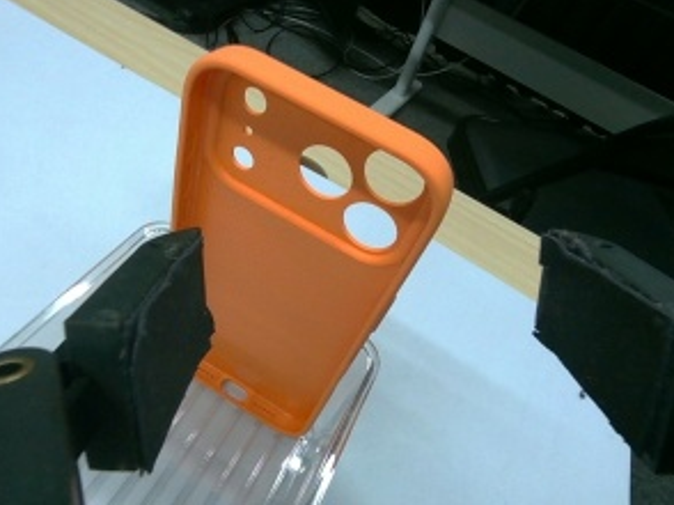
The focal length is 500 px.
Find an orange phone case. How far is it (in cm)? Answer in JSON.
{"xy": [315, 244], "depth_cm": 15.3}
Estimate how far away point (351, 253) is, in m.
0.15
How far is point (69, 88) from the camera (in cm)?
33.2
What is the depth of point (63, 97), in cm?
32.5
